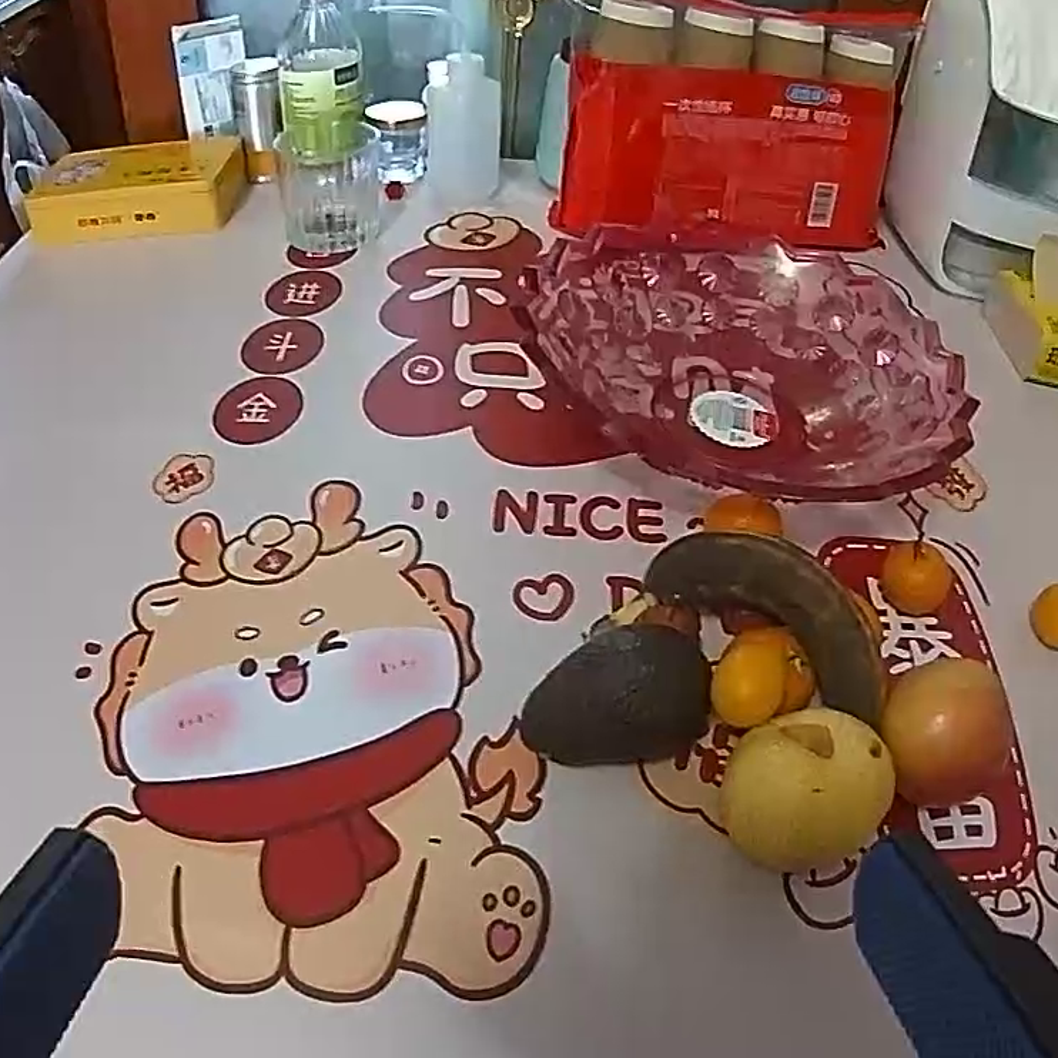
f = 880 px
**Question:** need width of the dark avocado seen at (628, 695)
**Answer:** 7.4 cm

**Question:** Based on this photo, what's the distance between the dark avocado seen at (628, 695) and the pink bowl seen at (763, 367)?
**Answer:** 31.5 cm

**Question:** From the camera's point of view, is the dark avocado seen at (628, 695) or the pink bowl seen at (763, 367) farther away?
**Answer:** The pink bowl

